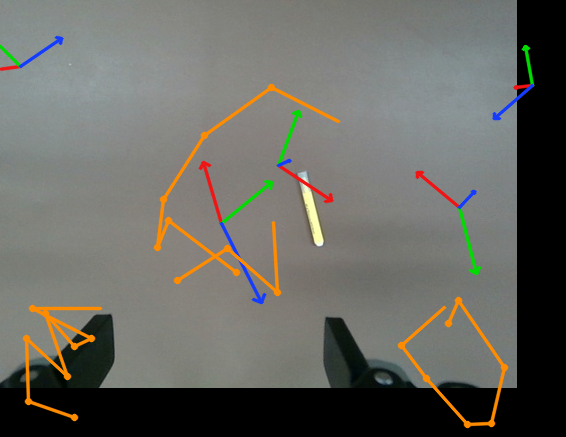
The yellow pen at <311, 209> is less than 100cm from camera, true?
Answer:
yes
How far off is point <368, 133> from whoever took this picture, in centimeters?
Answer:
around 60.8cm
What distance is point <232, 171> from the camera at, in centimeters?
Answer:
around 60.4cm
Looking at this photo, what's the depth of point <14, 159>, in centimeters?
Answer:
around 57.7cm
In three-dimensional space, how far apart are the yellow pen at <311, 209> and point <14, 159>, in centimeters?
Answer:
around 50.7cm
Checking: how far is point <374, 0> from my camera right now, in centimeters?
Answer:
around 57.5cm
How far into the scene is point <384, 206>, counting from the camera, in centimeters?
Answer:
around 63.0cm
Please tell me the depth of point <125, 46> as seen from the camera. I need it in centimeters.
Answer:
around 56.1cm
